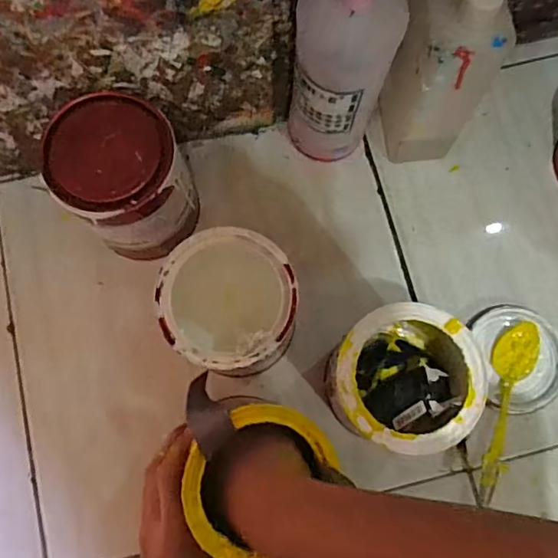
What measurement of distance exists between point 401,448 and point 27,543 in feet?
1.191

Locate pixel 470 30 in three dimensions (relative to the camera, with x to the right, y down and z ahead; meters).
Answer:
(0.137, -0.178, 0.392)

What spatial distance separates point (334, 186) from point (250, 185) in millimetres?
90

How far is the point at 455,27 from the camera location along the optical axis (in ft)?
1.299

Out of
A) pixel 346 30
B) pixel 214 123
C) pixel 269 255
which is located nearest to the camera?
pixel 346 30

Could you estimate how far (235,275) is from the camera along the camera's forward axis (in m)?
0.505

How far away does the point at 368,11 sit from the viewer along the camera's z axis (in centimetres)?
38.0

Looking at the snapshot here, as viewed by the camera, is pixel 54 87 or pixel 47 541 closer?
pixel 54 87

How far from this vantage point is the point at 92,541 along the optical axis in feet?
1.688

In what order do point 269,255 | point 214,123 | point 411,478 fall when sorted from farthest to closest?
point 214,123 → point 411,478 → point 269,255

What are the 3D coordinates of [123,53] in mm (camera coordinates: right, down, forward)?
(-120, -174, 424)

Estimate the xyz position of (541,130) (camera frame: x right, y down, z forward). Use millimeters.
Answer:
(285, -161, 595)

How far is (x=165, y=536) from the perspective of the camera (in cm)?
38.8

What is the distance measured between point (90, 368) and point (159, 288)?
17.1cm

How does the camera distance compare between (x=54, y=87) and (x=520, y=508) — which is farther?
(x=520, y=508)

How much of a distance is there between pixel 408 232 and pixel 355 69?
0.682 feet

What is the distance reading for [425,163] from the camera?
585 mm

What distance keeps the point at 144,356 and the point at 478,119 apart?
433 mm

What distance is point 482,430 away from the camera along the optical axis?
526mm

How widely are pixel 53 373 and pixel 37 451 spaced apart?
0.075 metres

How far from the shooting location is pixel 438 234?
0.576m

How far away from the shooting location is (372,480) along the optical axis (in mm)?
510

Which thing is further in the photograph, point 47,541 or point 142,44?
point 47,541
